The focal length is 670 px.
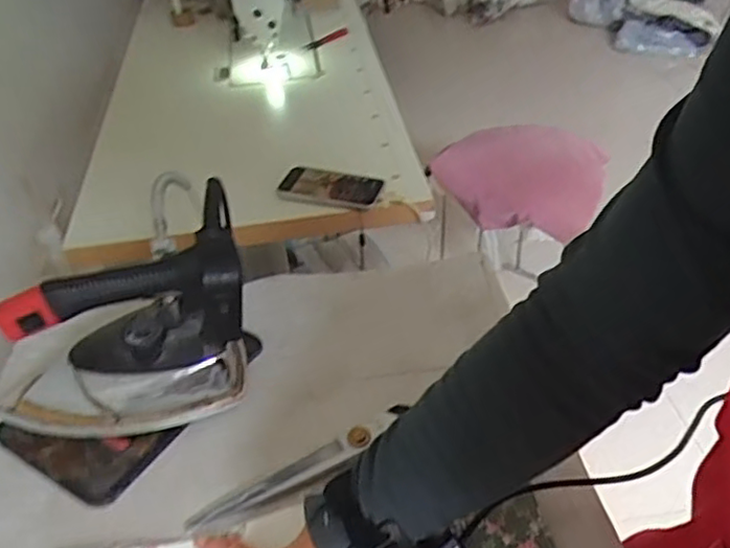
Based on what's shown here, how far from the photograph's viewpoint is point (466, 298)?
0.701 meters

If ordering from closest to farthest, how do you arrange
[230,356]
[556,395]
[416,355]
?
[556,395] < [230,356] < [416,355]

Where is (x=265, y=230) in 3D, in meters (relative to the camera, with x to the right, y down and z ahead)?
(-0.143, -0.062, 0.954)

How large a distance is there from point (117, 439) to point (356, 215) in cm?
49.2

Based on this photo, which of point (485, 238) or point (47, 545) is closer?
point (47, 545)

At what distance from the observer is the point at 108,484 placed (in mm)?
547

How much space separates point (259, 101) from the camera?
1.360m

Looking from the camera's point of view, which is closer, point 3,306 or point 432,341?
point 3,306

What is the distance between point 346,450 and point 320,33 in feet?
3.852

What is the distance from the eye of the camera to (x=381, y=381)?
627mm

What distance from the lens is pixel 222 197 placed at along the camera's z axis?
2.027 ft

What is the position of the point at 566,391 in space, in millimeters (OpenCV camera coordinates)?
(118, 69, 390)

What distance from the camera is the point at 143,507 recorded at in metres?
0.531

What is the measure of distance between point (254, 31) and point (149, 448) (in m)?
0.954

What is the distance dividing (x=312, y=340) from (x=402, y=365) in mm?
94

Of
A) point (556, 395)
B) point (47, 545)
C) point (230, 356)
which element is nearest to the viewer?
point (556, 395)

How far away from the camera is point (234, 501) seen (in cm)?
52.2

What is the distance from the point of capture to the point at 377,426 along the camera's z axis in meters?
0.559

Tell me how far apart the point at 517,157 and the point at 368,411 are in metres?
1.091

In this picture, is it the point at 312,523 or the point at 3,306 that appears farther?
the point at 3,306

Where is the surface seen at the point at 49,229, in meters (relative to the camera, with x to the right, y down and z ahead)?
(-0.441, -0.062, 0.931)

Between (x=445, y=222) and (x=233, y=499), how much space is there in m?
1.082

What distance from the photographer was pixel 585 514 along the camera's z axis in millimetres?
504
